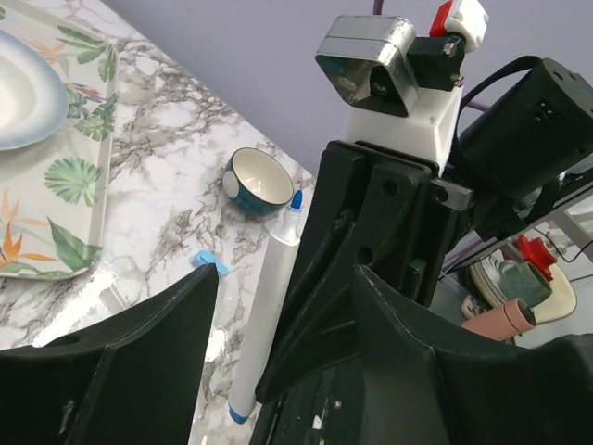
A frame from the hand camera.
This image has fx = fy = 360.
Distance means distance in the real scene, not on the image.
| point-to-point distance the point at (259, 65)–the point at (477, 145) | 61 cm |
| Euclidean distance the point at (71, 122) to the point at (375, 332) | 52 cm |
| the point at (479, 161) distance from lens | 21 cm |
